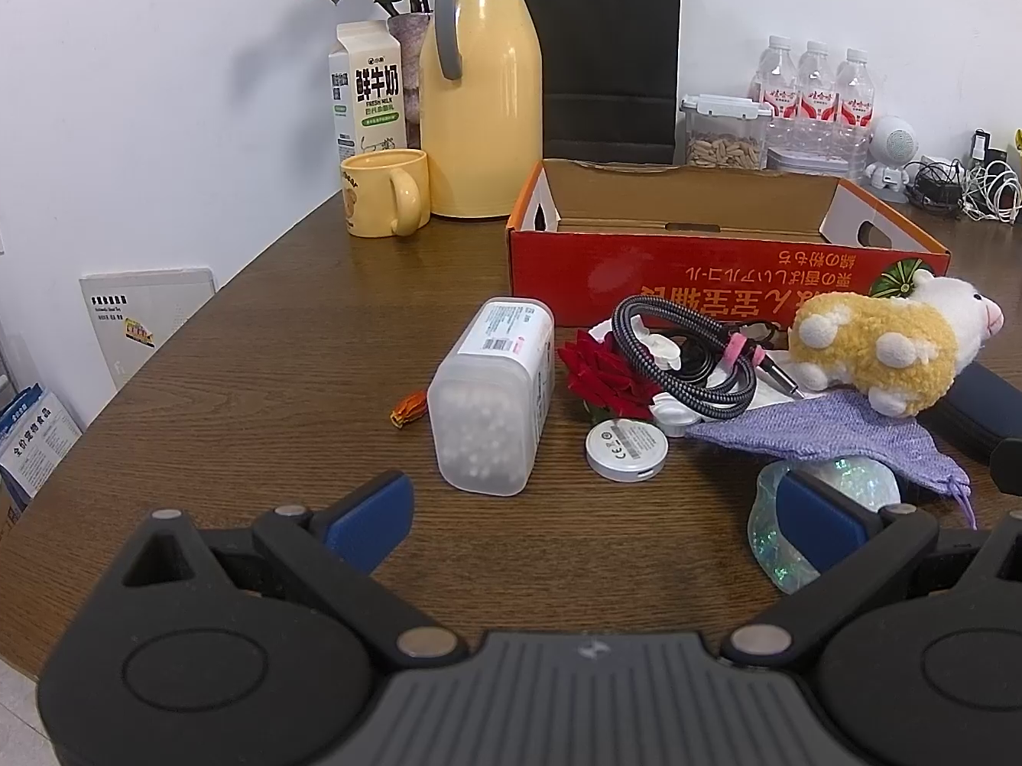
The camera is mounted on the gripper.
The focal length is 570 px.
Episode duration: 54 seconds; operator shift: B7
which is deeper the yellow mug at (387, 192) or the round white disc at (627, 449) the yellow mug
Which is the closer of the two, the brown wooden table at (295, 360) or the black paper bag at (608, 54)? the brown wooden table
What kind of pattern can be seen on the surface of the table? The table has a brown wood-grain pattern.
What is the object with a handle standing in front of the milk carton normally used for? It is normally used for drinking beverages.
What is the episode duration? 54 seconds
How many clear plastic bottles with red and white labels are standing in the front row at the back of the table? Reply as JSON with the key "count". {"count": 3}
